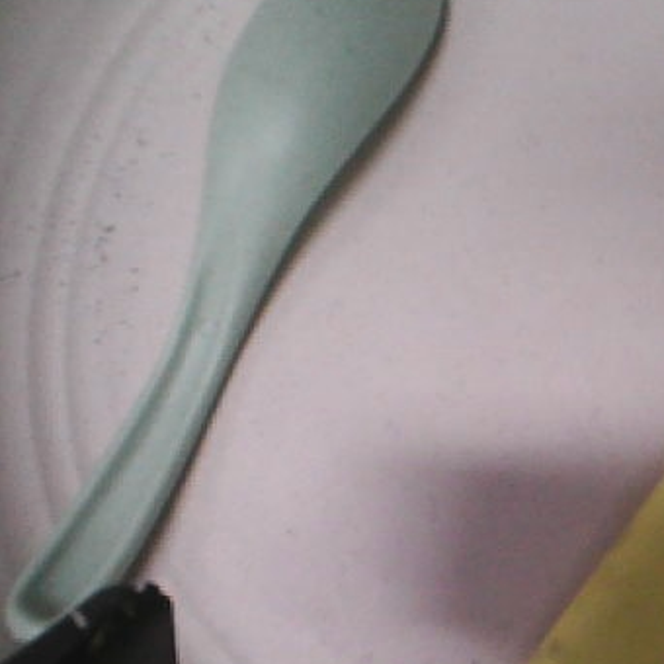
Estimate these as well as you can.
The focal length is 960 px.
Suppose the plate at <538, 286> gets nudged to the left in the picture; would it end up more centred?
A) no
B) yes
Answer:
B
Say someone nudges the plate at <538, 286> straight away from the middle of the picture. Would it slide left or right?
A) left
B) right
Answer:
B
